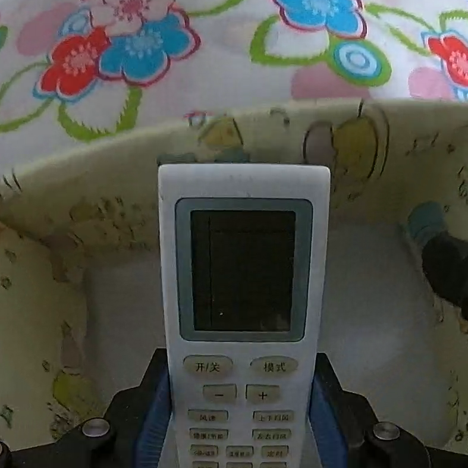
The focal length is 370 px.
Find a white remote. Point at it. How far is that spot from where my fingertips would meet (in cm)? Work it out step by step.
Where the fingertips would meet: at (235, 360), depth ≈ 13.1 cm
White remote: at (244, 232), depth ≈ 9.1 cm
Ahead = object depth − fingertip depth = 9.1 − 13.1 = -4.0 cm
Right of the fingertips ≈ 0.2 cm
Down from the fingertips ≈ -4.3 cm
Distance = √(ahead² + right² + down²) = √((-4.0)² + 0.2² + (-4.3)²) = 5.9 cm
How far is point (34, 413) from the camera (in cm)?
10.5
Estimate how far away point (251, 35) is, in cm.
21.8
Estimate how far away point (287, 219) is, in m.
0.09
